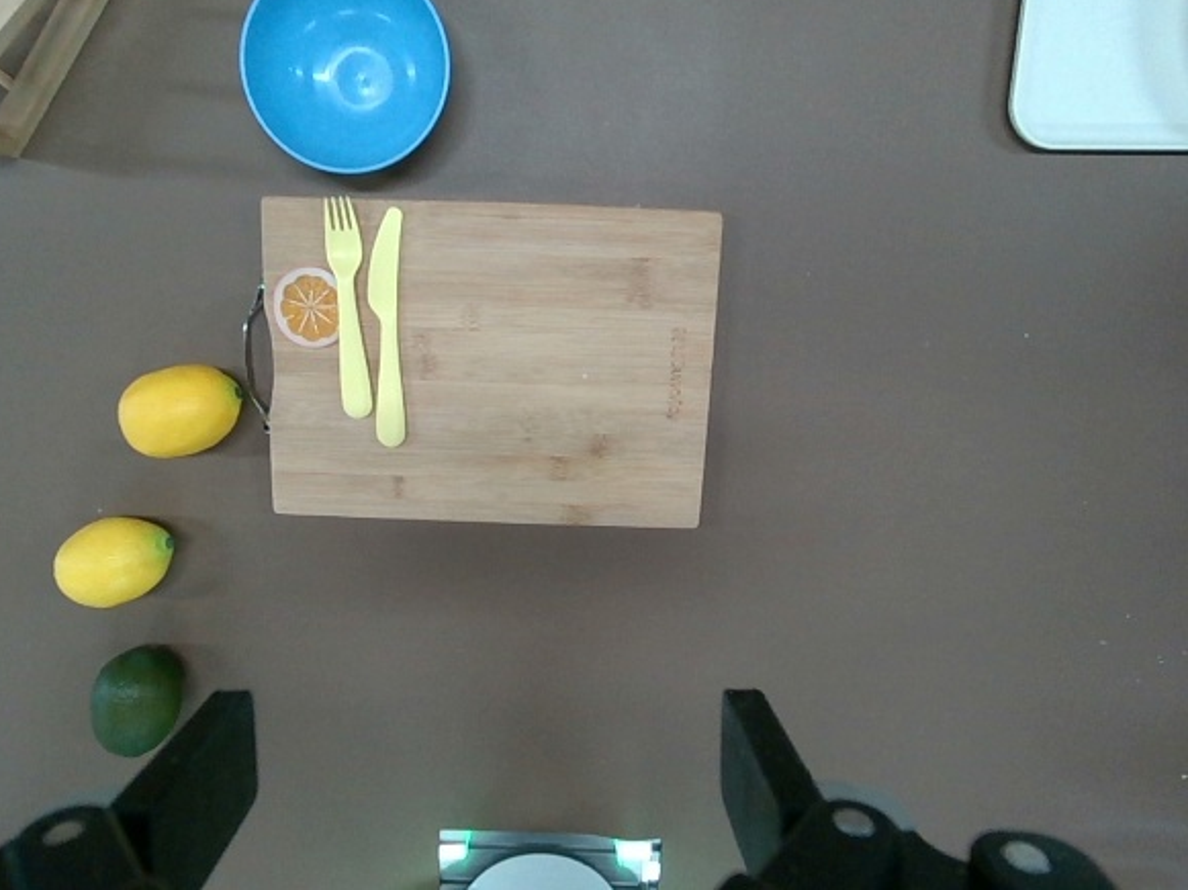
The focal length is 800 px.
Question: In terms of width, is the orange at 303,295 larger than 26 mm? Write 1 for yes and 0 for no.
Answer: 1

Question: which direction does the orange at 303,295 need to be dragged to reach the bamboo cutting board at 559,326, right or left?
Answer: Right

